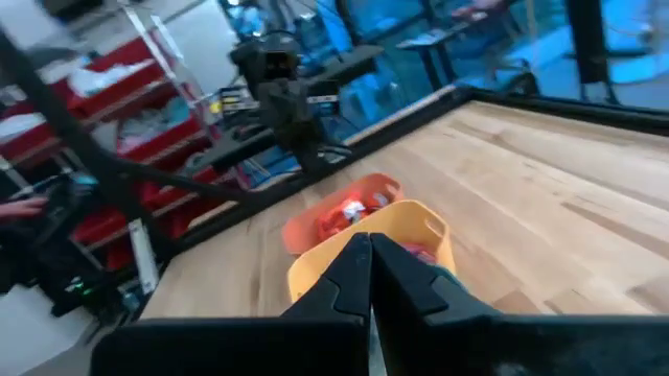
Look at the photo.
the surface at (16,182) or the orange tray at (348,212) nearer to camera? orange tray at (348,212)
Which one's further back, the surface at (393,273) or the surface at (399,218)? surface at (399,218)
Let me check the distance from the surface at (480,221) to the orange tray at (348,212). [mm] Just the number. 165
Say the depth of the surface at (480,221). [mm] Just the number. 381
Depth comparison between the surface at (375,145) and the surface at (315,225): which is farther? surface at (375,145)
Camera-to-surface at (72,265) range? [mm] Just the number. 742
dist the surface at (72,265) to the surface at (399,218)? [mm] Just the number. 764
